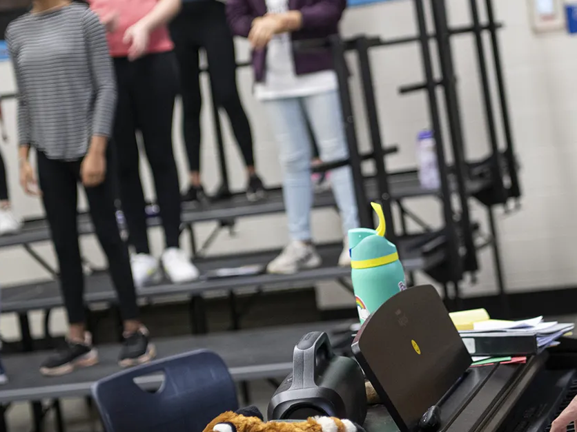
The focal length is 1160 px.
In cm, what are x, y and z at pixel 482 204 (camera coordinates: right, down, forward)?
(94, -5, 557)

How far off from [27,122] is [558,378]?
2.58 metres

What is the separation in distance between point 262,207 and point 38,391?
54.1 inches

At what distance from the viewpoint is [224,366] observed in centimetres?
270

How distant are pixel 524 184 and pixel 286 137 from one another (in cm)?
177

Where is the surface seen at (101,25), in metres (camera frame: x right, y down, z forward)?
(-0.65, -0.67, 4.06)

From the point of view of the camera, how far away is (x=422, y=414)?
1.63m

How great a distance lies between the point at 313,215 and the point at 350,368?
4480mm

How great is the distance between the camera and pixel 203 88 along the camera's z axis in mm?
6195

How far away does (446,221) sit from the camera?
4.47 metres

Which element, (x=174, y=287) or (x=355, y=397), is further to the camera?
(x=174, y=287)

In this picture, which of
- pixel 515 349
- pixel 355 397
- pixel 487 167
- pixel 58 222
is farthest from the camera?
pixel 487 167

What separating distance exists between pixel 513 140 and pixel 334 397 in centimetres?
445

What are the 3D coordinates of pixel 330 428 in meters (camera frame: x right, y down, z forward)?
(0.05, 0.25, 1.38)

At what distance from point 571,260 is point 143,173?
7.53ft

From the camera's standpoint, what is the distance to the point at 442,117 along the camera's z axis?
5.88 m

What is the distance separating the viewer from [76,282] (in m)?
4.28

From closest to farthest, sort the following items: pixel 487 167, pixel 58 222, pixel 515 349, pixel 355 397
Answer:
pixel 355 397 → pixel 515 349 → pixel 58 222 → pixel 487 167

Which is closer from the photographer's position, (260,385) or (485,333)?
(485,333)

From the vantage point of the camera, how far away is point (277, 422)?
1419 mm

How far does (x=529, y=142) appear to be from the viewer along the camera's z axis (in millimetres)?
5742

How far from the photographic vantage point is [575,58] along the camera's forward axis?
5.59m

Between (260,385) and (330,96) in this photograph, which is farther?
(260,385)
